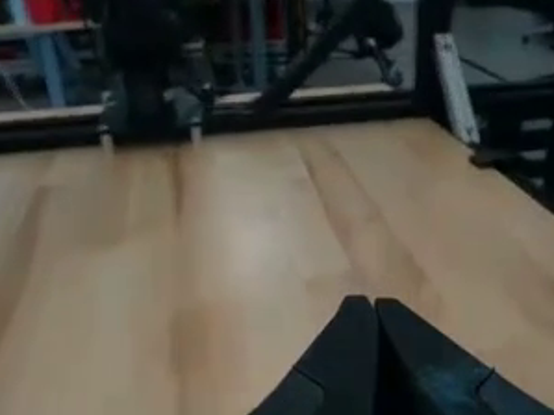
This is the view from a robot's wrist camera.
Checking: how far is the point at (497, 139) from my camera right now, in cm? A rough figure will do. ~82 cm
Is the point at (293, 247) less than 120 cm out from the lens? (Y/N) Y
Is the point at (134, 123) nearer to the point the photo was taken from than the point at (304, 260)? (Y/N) N
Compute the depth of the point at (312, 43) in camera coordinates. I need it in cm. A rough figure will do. ~75 cm
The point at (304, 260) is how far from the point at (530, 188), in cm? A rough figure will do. ~25 cm
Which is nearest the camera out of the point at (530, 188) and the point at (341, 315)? the point at (341, 315)
